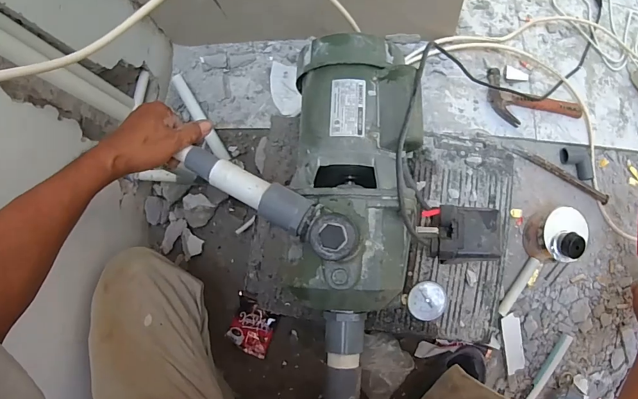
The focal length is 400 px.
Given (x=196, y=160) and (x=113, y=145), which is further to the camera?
(x=196, y=160)

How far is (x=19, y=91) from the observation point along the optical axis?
41.6 centimetres

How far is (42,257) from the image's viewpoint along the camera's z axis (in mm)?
305

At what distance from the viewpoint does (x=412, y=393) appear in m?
0.66

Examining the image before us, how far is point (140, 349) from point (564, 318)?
2.397ft

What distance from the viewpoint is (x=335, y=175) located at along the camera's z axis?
1.729 ft

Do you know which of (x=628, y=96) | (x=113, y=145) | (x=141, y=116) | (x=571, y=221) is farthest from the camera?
(x=628, y=96)

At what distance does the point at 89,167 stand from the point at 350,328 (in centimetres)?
36.5

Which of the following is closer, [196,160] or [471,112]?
[196,160]

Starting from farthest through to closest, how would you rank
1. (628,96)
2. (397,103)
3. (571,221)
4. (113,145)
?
(628,96) → (571,221) → (397,103) → (113,145)

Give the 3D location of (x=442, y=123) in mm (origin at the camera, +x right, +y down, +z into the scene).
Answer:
(234, -144, 713)

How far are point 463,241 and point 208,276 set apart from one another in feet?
1.65

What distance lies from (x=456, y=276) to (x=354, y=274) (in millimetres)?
232

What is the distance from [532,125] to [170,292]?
70.8 cm

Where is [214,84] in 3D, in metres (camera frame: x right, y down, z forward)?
(-0.218, -0.242, 0.785)

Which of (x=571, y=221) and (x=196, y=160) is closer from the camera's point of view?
(x=196, y=160)

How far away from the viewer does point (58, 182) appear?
326 millimetres

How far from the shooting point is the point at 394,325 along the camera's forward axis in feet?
1.95

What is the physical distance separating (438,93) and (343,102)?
32.1 centimetres

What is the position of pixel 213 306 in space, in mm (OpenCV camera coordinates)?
(-203, 206, 727)

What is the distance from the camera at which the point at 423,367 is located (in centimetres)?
66.7

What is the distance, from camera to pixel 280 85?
758 mm

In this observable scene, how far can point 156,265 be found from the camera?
54.3 cm
